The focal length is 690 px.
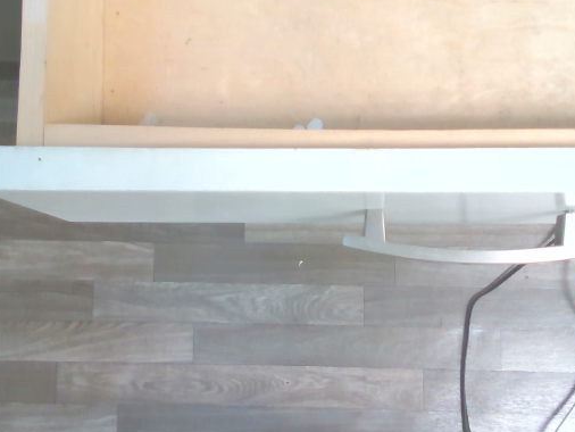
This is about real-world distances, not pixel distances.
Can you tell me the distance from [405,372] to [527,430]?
0.206m

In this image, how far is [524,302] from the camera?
42.97 inches

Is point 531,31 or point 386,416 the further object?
point 386,416

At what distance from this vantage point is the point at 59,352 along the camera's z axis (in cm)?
110.3

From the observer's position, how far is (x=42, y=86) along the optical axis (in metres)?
0.330

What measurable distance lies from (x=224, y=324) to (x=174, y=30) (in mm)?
743

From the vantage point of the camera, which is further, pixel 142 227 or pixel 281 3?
pixel 142 227

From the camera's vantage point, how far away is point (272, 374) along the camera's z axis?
1.089 meters

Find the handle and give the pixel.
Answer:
(476, 256)

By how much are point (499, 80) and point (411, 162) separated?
0.130 metres

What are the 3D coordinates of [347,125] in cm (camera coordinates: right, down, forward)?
(3.5, -5.3, 40.3)

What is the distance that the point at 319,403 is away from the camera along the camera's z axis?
1.082 meters

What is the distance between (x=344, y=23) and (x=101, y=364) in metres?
0.839

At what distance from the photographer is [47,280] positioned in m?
1.115

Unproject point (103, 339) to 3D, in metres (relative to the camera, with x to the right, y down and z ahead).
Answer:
(-0.294, 0.198, 1.102)

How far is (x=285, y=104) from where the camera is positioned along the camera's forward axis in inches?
15.96

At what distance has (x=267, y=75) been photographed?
0.408m

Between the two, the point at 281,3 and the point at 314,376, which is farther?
the point at 314,376
